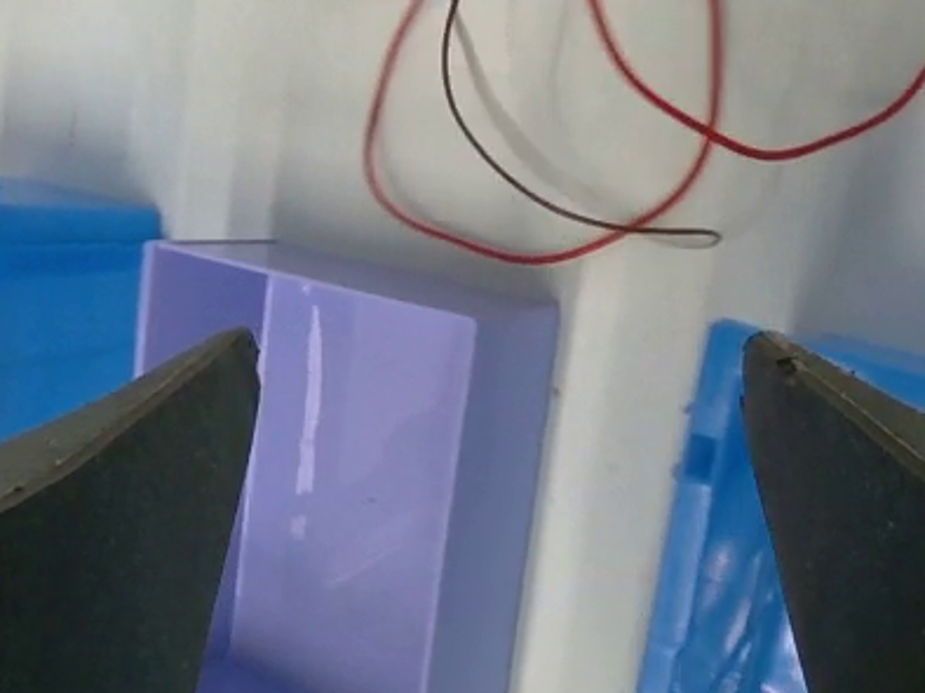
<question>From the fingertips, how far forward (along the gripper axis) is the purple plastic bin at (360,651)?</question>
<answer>I'd say 0.043 meters.</answer>
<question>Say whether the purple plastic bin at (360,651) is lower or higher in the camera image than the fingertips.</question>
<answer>In the camera image, the purple plastic bin at (360,651) appears lower than the fingertips.</answer>
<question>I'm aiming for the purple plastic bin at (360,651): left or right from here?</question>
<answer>It's left for the purple plastic bin at (360,651).</answer>
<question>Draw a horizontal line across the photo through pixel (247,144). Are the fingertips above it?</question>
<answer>No.</answer>
